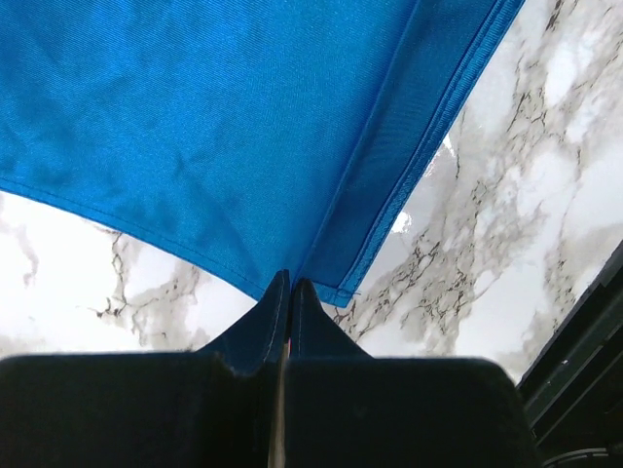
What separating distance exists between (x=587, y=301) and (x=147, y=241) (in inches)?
7.93

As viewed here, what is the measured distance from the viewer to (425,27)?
0.124 meters

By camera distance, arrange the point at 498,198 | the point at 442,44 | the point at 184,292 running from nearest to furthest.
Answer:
the point at 442,44
the point at 498,198
the point at 184,292

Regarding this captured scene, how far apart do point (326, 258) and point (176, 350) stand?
4.02 inches

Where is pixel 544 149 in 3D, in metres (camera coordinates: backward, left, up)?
(-0.140, -0.086, 0.033)

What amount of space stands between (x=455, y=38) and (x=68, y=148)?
0.512 feet

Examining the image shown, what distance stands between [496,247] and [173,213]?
0.140m

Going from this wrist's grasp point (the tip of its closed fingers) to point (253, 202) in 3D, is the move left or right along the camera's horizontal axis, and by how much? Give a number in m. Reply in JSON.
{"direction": "left", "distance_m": 0.019}

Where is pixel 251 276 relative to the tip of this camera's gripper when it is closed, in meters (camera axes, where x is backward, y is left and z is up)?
(-0.029, 0.023, 0.001)

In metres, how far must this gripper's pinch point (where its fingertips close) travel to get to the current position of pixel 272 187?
0.042

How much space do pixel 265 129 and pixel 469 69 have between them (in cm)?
7.6

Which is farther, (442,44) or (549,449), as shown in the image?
(549,449)

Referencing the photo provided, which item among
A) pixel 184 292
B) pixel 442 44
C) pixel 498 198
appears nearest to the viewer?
pixel 442 44

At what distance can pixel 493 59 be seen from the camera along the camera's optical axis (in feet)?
0.420

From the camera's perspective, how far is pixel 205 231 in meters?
0.170

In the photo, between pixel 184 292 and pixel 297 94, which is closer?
pixel 297 94

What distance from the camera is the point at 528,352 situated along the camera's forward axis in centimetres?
18.6

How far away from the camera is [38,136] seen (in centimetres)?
15.7

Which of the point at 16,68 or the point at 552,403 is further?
the point at 552,403

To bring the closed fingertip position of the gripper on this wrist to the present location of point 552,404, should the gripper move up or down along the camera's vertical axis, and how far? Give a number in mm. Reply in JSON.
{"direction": "down", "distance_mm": 69}

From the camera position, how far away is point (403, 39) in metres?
0.127

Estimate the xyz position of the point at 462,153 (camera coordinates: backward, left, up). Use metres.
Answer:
(-0.144, -0.056, 0.032)

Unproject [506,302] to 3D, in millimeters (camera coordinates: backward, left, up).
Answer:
(-173, -88, -29)

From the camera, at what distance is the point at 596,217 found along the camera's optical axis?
15.1 centimetres

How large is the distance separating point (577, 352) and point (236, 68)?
0.659 ft

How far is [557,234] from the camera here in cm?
15.6

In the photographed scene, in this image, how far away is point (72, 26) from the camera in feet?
0.449
